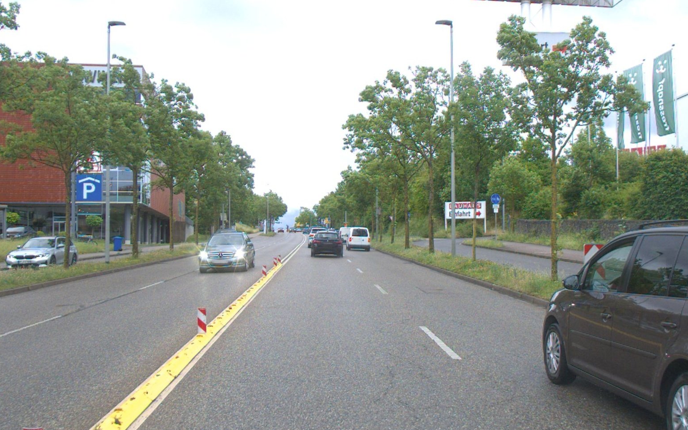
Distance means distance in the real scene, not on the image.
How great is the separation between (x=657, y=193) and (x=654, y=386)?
97.1 ft

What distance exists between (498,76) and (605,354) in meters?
22.5

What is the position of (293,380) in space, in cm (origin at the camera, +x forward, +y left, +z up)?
(732, 52, -161)

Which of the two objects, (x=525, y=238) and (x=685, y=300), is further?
(x=525, y=238)

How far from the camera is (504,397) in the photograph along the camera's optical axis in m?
6.79

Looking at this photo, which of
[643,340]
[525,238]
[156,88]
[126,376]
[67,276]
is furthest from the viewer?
[525,238]

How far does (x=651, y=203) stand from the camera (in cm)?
3334

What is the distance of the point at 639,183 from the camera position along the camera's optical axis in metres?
34.5

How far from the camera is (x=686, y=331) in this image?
5.06 m

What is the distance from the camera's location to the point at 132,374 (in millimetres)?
7572

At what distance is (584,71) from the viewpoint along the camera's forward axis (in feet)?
58.9

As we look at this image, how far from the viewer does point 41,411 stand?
19.9 ft

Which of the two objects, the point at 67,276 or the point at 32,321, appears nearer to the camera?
the point at 32,321

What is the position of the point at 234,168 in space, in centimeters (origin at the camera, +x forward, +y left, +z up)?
(5641, 866, 349)

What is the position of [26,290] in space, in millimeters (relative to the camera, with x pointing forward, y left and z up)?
(19616, 8735, -1970)

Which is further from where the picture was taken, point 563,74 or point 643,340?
point 563,74

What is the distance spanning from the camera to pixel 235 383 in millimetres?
7149

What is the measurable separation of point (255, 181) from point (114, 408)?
61.1 meters

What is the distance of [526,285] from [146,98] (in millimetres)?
26363

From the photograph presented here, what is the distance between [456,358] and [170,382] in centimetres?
355

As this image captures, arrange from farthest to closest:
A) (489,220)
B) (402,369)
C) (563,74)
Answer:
(489,220) > (563,74) > (402,369)

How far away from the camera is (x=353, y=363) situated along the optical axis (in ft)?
27.3

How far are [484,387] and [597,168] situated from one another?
39.3 m
